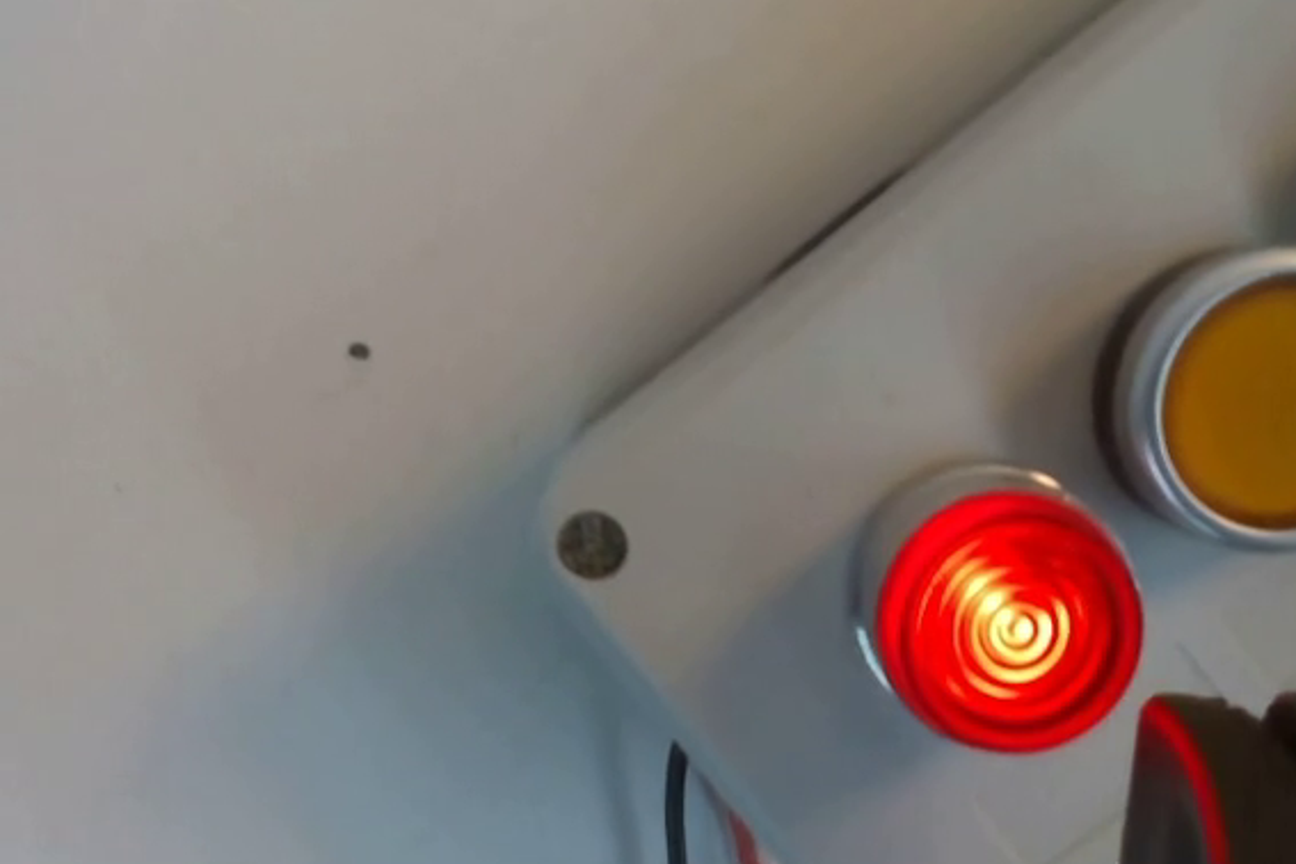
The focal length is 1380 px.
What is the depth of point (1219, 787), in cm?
9.8
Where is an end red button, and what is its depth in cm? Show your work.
Location: (1006, 611)
Opposite edges: (914, 528), (1103, 717)
Size in pixels = √((1103 − 914)² + (717 − 528)²) = 267 px
True size ≈ 2.5 cm
Distance = focal length × true size / size in pixels = 1380 × 2.5 / 267 = 12.9 cm
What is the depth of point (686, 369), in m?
0.145
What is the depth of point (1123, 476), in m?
0.145
